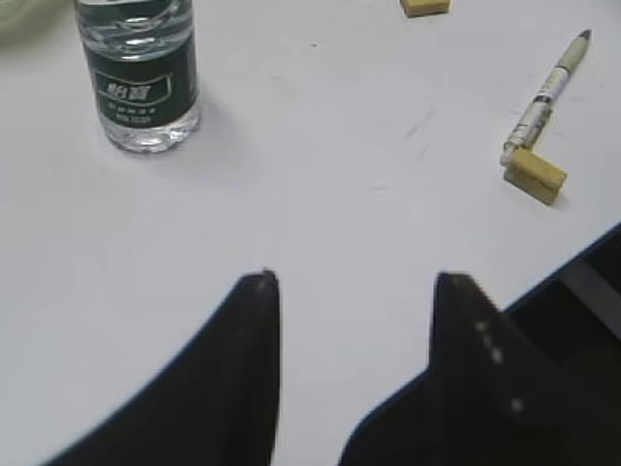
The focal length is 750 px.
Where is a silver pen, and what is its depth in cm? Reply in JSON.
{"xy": [534, 117], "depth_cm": 47.5}
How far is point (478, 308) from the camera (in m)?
0.103
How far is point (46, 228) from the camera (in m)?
0.401
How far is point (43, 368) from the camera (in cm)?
35.2
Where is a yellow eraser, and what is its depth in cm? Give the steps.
Pixel: (531, 174)
Edges: (511, 161), (558, 190)
Apparent size = √((558 − 511)² + (190 − 161)²) = 55 px
True size ≈ 3.1 cm
Distance from the camera = focal length × true size ÷ apparent size = 750 × 3.1 ÷ 55 = 42.3 cm
